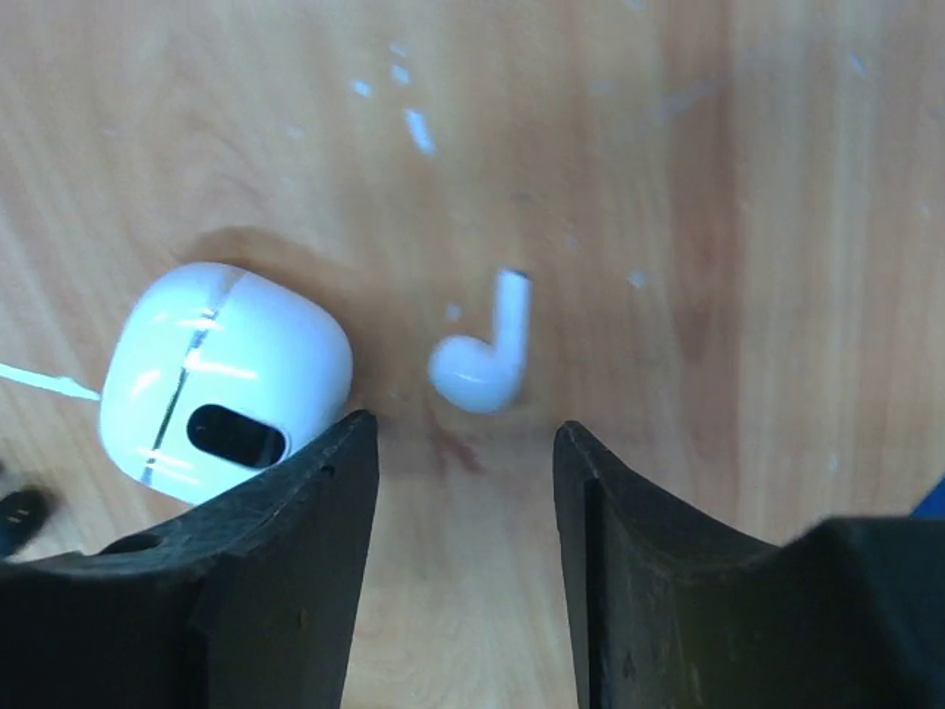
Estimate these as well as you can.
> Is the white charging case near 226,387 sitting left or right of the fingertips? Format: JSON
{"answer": "left"}
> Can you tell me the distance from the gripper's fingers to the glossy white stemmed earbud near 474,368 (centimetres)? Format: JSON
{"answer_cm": 2}
